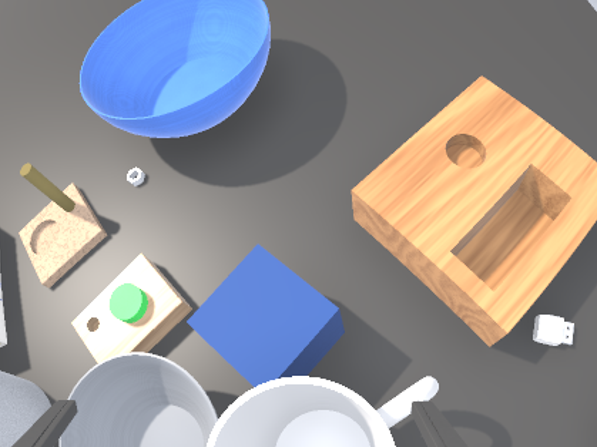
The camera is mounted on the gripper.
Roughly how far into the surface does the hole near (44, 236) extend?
about 6 mm
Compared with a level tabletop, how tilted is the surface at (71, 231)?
about 0 deg
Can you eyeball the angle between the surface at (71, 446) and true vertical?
about 18 deg
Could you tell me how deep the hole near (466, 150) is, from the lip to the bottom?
about 12 mm
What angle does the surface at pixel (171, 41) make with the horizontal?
about 54 deg
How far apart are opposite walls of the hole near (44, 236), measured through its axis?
about 33 mm
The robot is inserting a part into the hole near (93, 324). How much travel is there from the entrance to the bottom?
about 9 mm
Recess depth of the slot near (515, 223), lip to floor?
about 35 mm
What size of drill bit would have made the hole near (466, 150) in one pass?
about 28 mm
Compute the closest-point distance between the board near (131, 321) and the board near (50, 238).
about 50 mm
